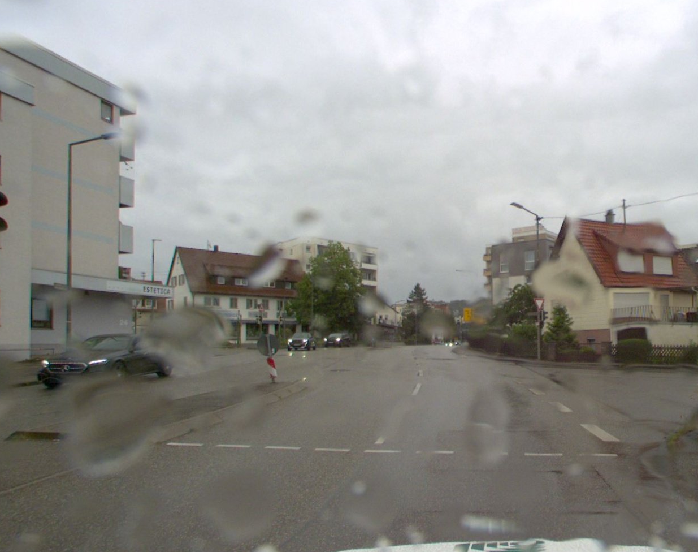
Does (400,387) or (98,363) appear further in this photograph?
(98,363)

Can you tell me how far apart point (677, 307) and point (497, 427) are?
2891 centimetres

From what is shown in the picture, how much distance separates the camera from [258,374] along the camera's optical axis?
15.4m

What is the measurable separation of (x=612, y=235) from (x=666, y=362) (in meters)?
12.0

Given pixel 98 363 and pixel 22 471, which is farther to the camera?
pixel 98 363

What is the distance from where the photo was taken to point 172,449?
7.85m

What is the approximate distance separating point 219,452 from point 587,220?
106ft

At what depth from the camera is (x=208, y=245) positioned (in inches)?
3299

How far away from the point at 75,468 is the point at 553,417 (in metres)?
7.05

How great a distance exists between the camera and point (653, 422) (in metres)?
8.45

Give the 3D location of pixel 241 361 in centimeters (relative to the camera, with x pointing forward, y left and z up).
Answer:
(1544, 260, -225)

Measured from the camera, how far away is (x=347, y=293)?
7585cm

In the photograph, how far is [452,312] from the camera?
6150 centimetres

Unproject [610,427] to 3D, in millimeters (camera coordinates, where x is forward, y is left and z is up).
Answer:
(7954, -4197, -2379)

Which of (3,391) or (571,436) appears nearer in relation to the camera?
(571,436)

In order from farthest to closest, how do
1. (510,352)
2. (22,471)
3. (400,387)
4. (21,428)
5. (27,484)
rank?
(510,352) → (400,387) → (21,428) → (22,471) → (27,484)

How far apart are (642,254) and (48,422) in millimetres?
31170

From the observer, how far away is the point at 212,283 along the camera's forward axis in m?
78.6

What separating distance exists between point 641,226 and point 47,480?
3736 cm

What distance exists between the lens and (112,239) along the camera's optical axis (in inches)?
1414

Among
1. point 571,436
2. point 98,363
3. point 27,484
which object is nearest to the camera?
point 27,484

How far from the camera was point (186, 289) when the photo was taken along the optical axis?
7763 centimetres

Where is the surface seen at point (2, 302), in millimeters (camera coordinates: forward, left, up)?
(28414, 14263, -1323)
